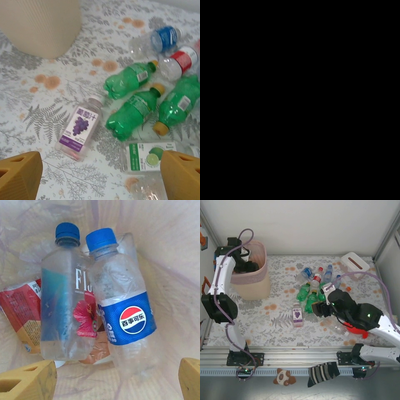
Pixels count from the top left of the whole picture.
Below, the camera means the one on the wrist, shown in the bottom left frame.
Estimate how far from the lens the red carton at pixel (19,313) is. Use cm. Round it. 22 cm
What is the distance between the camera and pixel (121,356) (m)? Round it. 0.18 m
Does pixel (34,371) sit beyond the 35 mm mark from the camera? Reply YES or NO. YES
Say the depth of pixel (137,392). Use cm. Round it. 19 cm
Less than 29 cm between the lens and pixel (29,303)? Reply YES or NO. YES
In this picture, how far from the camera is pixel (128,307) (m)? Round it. 0.17 m
